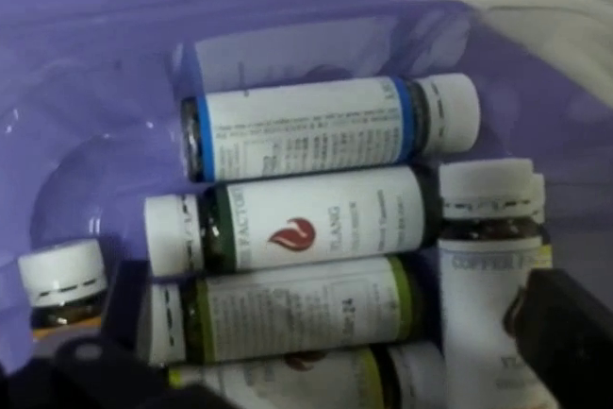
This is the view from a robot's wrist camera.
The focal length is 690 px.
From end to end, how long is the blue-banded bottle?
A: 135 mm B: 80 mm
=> B: 80 mm
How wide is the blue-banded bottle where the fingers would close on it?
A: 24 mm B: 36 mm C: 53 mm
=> A: 24 mm
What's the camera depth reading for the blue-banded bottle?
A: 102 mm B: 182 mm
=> B: 182 mm
